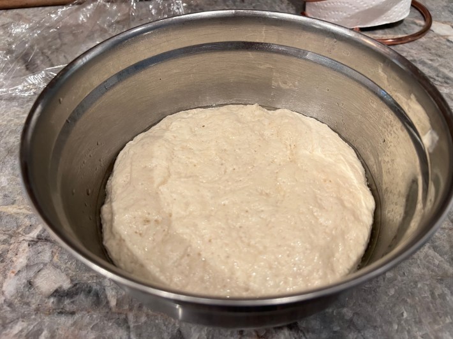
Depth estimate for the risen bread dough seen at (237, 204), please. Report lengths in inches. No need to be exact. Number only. 15
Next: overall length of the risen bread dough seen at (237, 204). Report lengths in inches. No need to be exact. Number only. 8
